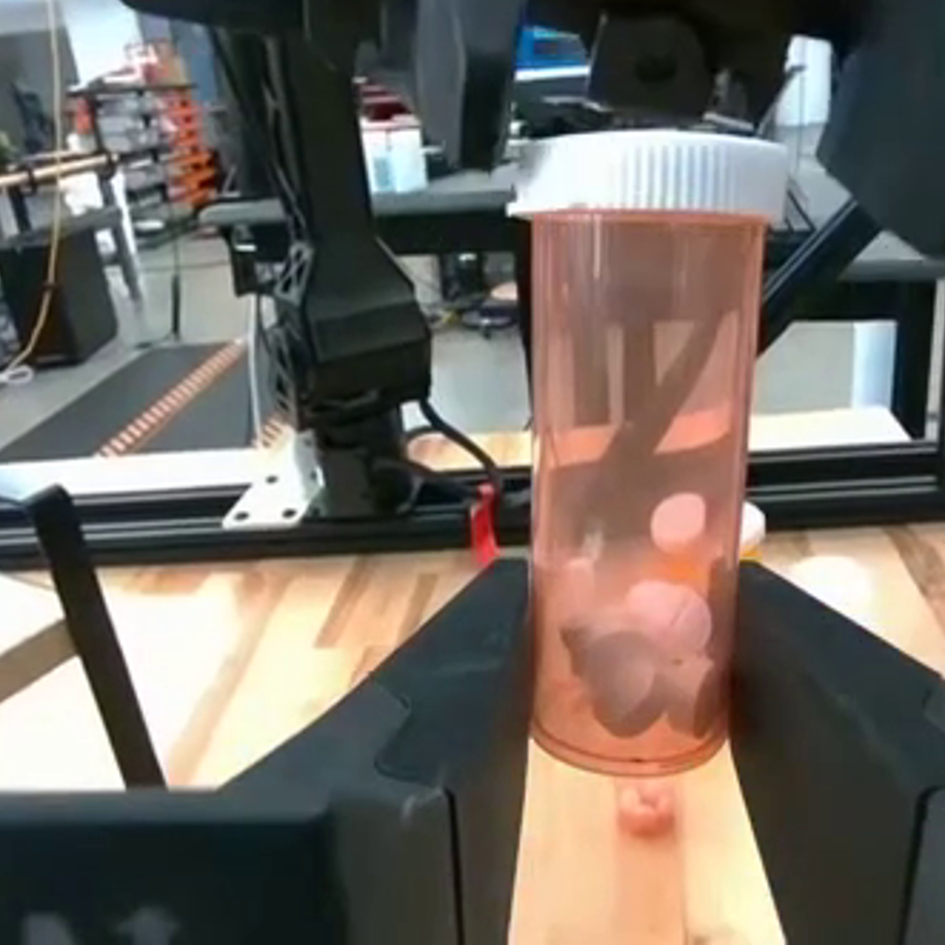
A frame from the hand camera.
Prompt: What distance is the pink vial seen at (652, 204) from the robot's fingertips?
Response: approx. 4.7 centimetres

